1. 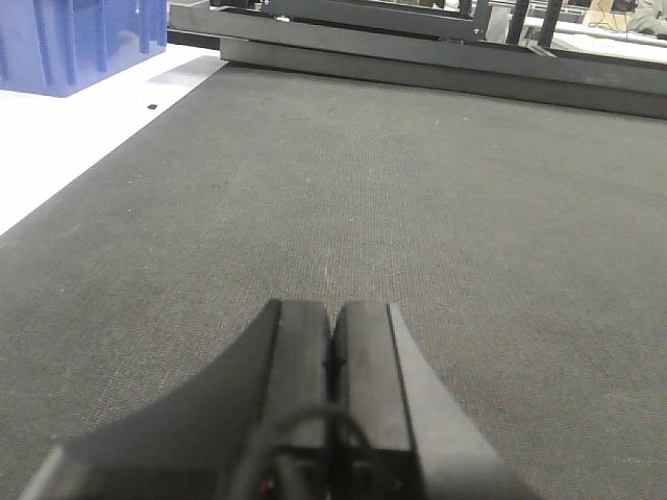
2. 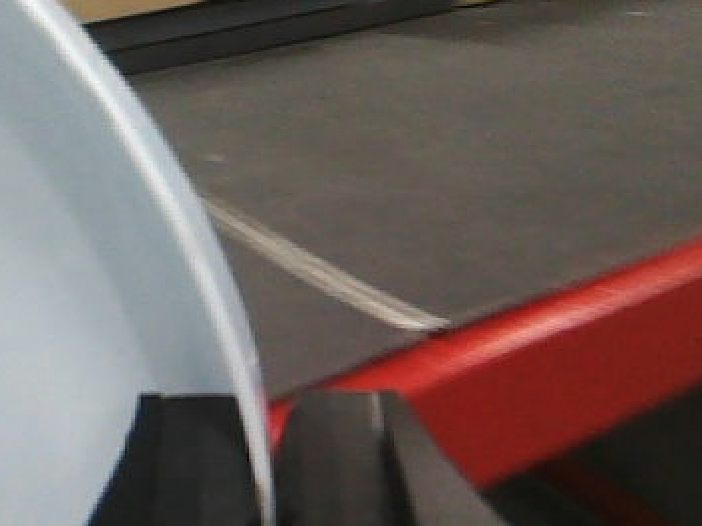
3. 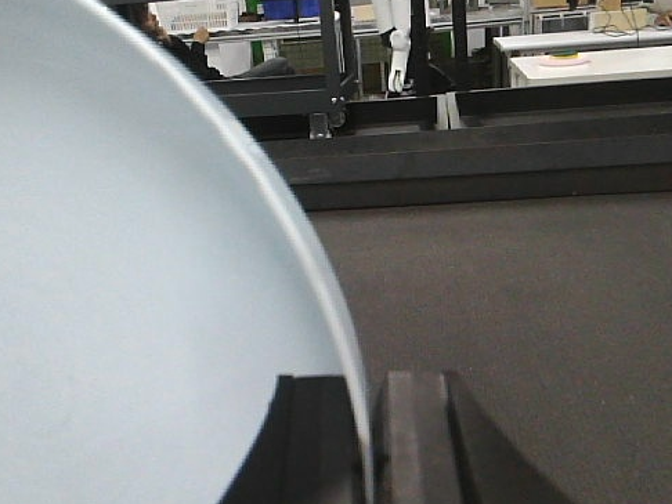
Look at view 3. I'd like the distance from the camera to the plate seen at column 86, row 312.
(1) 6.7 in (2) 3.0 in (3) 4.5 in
1

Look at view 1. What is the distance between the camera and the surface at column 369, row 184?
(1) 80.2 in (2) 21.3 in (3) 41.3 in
2

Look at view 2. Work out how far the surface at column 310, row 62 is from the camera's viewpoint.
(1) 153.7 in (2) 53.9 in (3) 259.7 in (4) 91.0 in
2

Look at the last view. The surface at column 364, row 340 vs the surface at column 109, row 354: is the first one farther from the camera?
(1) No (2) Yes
2

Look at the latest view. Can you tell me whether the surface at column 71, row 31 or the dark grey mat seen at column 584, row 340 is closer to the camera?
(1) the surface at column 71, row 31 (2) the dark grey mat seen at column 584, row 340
1

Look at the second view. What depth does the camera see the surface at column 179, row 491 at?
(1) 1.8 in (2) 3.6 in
2

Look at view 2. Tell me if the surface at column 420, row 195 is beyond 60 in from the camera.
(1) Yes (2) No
2

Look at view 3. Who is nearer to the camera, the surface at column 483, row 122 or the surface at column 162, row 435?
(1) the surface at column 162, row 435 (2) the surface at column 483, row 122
1

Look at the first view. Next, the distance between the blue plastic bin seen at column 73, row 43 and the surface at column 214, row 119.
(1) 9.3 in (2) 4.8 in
1

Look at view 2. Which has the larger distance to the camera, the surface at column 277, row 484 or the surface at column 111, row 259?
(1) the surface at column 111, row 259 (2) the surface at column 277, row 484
1

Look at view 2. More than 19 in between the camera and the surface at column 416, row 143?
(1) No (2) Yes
2

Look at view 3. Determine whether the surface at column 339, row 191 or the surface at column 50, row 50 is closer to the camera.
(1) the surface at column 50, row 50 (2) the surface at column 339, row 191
1

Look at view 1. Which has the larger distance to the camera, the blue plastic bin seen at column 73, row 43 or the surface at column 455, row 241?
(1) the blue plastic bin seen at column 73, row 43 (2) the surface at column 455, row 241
1

